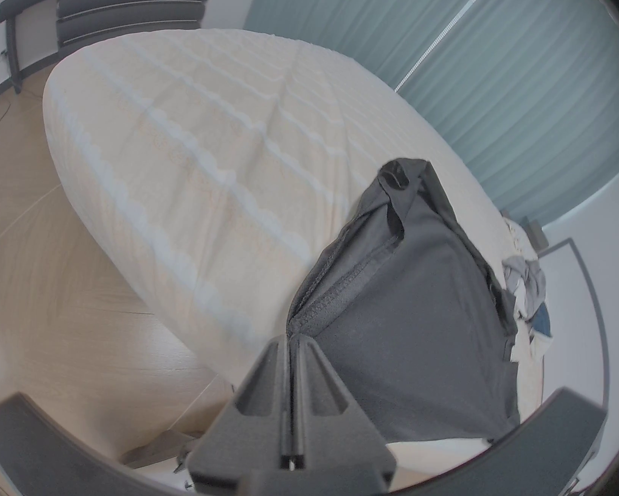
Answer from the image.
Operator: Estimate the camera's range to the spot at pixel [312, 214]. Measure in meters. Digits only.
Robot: 0.183
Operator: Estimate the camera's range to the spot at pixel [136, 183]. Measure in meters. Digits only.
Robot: 0.113
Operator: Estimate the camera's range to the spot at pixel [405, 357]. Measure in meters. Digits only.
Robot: 0.159
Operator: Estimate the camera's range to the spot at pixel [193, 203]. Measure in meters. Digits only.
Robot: 0.131
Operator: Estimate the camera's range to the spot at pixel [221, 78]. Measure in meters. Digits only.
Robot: 0.204
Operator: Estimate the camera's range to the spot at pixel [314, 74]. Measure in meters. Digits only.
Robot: 0.375
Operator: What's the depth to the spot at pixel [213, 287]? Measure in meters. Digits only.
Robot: 0.121
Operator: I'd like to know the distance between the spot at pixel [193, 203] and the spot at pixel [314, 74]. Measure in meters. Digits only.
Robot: 0.470
